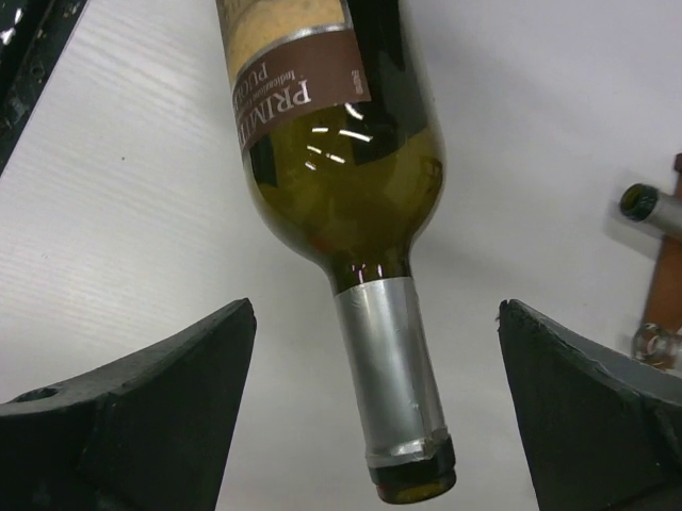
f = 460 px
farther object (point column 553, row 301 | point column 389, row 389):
point column 553, row 301
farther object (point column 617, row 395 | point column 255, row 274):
point column 255, row 274
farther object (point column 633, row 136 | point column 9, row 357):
point column 633, row 136
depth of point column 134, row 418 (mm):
81
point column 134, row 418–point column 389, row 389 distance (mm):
79
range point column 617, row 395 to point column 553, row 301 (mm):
290
